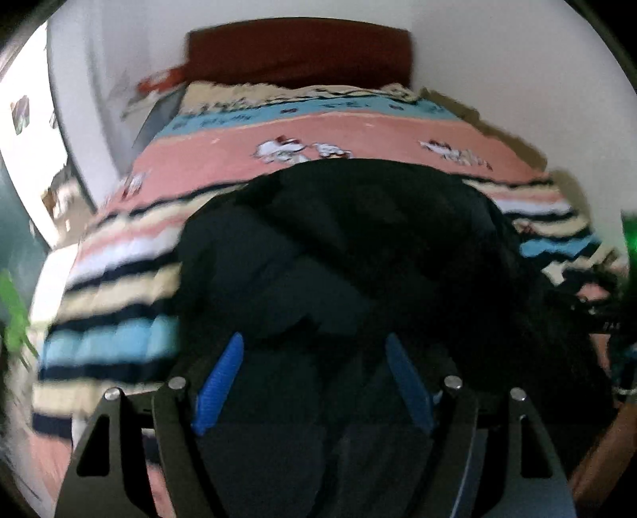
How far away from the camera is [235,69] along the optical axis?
1058 mm

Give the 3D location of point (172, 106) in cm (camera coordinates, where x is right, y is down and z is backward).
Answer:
(-86.1, -97.0, -104.3)

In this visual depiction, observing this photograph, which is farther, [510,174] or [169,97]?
[169,97]

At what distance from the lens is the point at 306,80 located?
1198mm

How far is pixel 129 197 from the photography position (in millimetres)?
458

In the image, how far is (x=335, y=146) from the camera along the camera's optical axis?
631 mm

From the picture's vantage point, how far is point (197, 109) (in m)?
0.98

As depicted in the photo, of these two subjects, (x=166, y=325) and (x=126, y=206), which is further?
(x=126, y=206)

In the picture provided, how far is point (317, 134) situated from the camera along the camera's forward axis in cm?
69.7

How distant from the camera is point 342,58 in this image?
1118mm

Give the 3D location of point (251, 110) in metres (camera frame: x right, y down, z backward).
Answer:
(-0.295, -0.732, -0.936)

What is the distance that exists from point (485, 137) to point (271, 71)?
1.25m

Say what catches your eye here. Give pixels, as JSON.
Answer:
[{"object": "bulky black padded jacket", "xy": [358, 247]}]

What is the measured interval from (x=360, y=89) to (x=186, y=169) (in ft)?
3.90

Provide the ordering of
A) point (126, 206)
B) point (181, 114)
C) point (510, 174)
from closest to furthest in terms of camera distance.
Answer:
point (126, 206)
point (510, 174)
point (181, 114)

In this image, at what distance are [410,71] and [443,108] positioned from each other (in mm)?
550

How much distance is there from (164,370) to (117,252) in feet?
0.89

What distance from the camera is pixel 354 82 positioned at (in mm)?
1247
